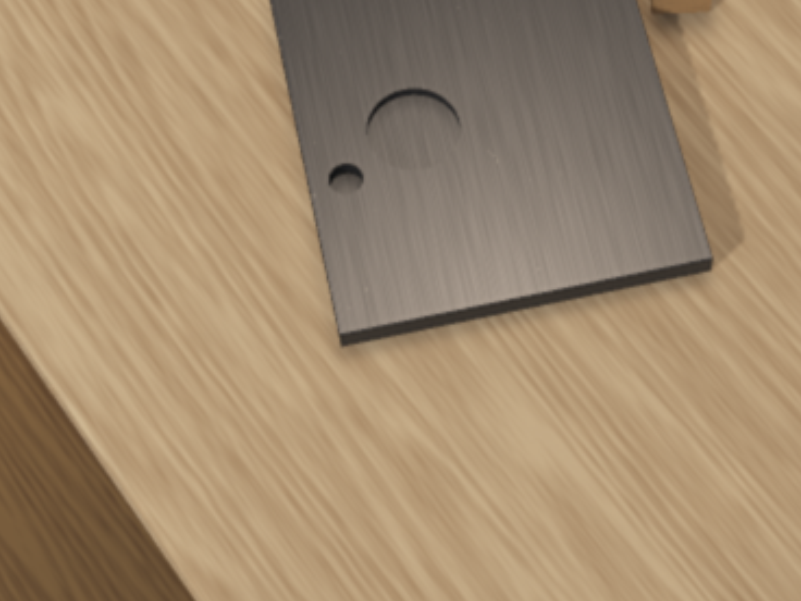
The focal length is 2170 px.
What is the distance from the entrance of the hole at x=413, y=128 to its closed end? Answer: 0.2 inches
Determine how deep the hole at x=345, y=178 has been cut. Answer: 0.3 inches
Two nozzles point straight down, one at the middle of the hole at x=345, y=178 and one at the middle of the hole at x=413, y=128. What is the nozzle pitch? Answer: 1.2 inches
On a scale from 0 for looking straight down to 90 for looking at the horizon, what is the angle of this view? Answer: 25 degrees
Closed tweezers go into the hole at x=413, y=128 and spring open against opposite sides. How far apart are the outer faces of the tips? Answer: 1.3 inches
